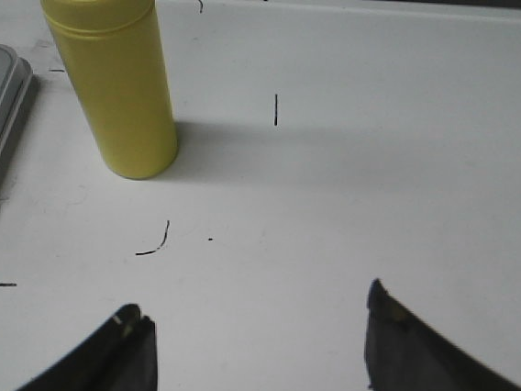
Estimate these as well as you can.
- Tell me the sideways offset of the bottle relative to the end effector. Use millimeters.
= left: 86
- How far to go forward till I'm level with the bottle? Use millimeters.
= 188
